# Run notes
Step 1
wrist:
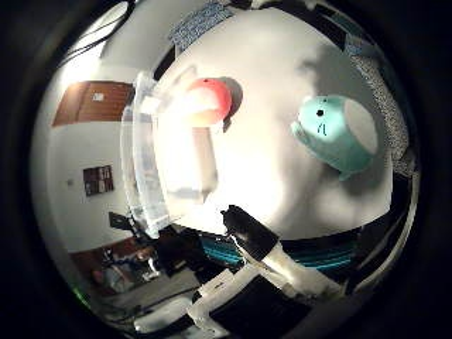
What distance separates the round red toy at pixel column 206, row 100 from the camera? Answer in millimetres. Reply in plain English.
It's about 176 millimetres away.

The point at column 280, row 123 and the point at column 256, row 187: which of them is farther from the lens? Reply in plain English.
The point at column 256, row 187, it's more distant.

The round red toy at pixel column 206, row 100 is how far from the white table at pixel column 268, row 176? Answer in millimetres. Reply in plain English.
My estimate is 194 millimetres.

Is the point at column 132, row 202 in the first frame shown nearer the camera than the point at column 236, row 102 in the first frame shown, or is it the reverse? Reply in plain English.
The point at column 236, row 102 in the first frame shown is nearer.

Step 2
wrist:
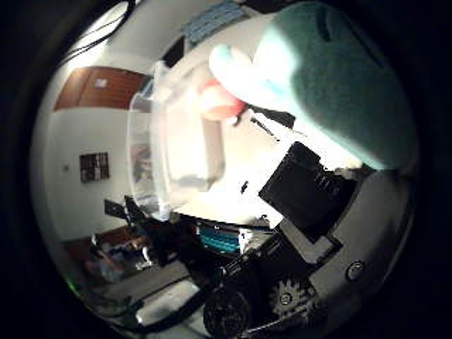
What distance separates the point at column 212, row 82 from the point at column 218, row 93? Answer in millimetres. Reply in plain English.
They're about 42 millimetres apart.

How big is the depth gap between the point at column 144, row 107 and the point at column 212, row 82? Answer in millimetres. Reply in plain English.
174 millimetres behind.

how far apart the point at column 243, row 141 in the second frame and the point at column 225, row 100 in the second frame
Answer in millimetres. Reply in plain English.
Around 116 millimetres.

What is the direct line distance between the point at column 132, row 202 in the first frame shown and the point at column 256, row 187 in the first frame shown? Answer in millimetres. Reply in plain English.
Roughly 459 millimetres in a straight line.

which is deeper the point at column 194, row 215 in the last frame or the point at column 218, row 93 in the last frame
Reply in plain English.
The farther one is the point at column 194, row 215 in the last frame.

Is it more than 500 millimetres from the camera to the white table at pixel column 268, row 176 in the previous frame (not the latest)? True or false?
false

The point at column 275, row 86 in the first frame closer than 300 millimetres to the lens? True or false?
true

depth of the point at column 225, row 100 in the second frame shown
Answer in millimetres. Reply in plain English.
I'd say 203 millimetres.

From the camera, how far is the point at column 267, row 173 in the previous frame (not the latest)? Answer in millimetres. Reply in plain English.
Looks like 212 millimetres.

